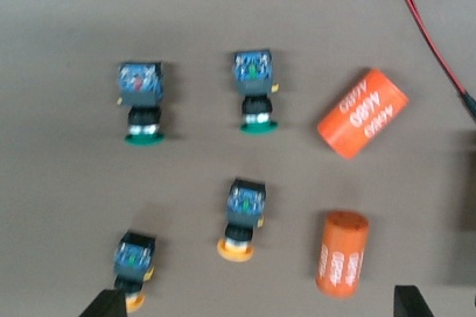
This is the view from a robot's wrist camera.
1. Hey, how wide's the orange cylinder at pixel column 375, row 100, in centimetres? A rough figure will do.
5 centimetres
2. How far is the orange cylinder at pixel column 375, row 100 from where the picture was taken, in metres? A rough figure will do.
0.41 metres
